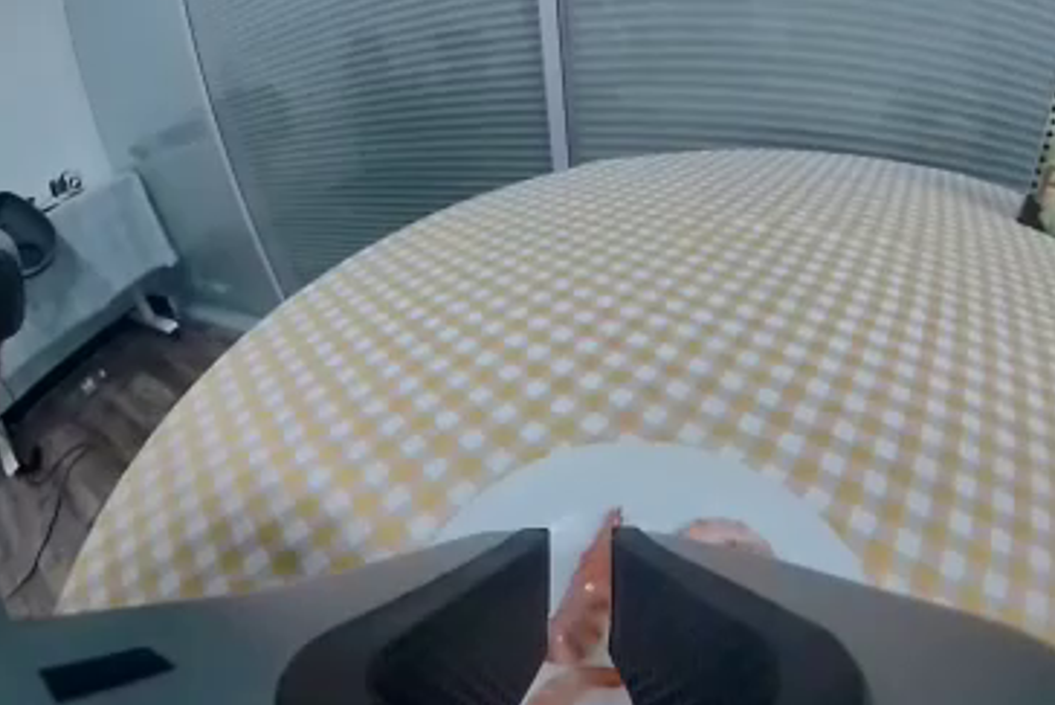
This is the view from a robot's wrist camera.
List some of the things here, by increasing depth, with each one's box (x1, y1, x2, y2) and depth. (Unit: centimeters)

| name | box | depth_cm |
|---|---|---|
| pink shrimp | [548, 508, 623, 664] | 12.1 |
| pink shrimp | [681, 516, 774, 557] | 14.1 |
| white plate | [438, 441, 867, 603] | 15.8 |

